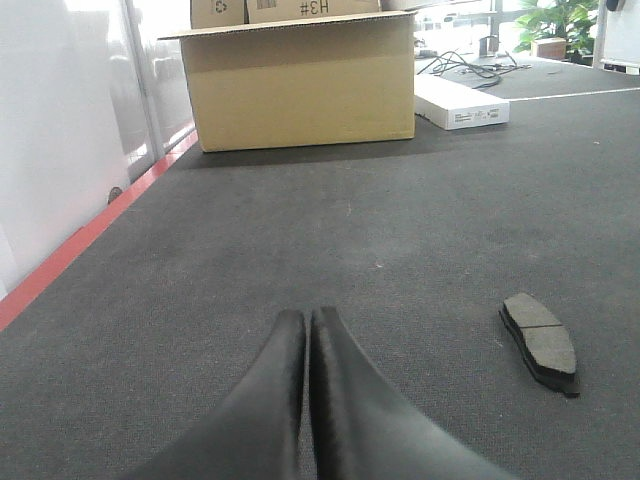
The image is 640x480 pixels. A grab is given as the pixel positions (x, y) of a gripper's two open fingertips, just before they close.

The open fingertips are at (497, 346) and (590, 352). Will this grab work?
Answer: Yes

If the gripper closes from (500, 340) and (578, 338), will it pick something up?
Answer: Yes

